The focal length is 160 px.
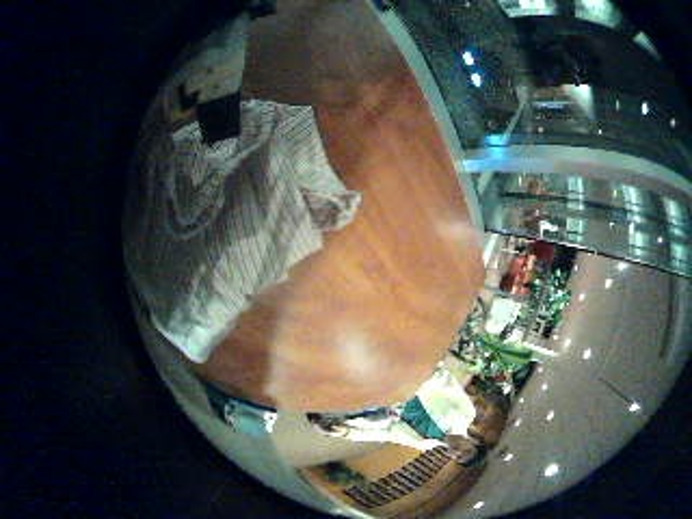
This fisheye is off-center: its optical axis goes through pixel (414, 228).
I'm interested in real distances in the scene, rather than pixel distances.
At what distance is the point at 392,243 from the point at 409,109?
22.4cm

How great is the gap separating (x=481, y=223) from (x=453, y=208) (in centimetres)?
88.2

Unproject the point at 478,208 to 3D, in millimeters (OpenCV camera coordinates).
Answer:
(445, -138, 1085)

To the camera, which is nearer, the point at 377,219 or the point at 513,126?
the point at 377,219

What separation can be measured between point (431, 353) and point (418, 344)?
0.399 ft

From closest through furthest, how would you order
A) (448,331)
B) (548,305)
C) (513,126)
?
(448,331), (513,126), (548,305)

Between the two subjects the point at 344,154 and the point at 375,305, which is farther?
the point at 375,305

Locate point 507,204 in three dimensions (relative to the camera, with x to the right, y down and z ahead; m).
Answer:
(0.588, -0.155, 0.949)

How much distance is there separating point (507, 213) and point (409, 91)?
100.6cm

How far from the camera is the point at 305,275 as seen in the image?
0.551ft

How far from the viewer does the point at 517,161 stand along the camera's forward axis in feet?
1.94

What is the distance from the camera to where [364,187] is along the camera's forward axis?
0.676ft

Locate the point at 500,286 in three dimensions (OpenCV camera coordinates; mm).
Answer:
(2421, 1647, 4131)

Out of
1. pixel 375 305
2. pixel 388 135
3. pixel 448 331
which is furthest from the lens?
pixel 448 331

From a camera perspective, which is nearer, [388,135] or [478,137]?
[388,135]

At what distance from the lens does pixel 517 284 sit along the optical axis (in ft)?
12.84

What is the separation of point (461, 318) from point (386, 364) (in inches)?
13.97

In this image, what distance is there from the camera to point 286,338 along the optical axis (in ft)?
0.49

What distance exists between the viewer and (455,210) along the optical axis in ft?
1.23

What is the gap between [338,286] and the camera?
20.1 cm

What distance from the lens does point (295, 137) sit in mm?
122

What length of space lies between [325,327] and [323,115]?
0.907ft

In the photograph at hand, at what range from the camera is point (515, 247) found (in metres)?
4.26
